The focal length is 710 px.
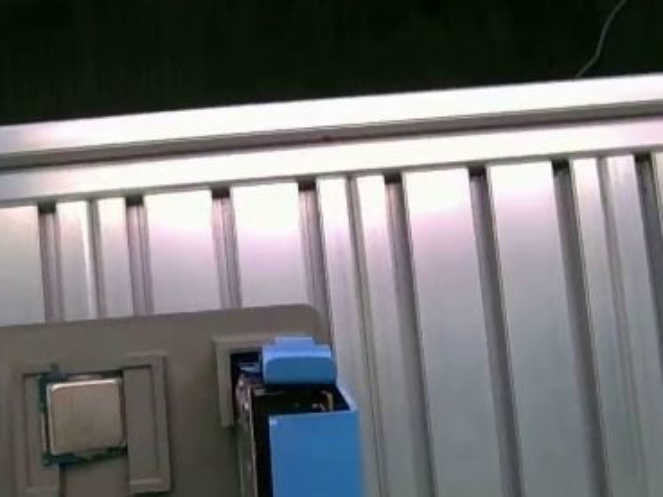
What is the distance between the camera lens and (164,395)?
292mm

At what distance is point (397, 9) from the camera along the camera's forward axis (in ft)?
3.947

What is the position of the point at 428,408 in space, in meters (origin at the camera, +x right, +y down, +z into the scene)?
(0.043, 0.072, 0.320)

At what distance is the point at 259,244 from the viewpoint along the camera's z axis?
321mm

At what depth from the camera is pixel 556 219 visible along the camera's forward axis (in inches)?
13.42

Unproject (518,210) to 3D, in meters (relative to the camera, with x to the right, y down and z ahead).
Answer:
(0.085, -0.017, 0.339)

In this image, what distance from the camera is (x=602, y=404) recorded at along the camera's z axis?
1.087 feet

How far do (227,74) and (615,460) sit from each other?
37.24 inches

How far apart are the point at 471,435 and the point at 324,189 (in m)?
0.129

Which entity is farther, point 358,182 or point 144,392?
point 358,182

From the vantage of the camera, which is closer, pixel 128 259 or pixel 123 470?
pixel 123 470

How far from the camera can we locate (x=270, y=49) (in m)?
1.161

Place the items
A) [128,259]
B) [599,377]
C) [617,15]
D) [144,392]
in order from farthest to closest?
[617,15], [599,377], [128,259], [144,392]

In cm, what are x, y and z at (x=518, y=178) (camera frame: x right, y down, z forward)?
(8.5, -3.2, 34.2)

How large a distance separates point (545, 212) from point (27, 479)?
258 millimetres

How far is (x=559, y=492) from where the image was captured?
0.323 meters

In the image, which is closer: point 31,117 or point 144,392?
point 144,392

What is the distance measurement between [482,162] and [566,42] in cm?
100.5

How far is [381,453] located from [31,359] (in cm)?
15.9

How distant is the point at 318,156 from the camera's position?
33.0 cm

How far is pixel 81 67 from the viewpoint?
1.115 metres

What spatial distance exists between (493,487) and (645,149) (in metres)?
0.172

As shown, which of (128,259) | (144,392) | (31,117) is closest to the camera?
(144,392)
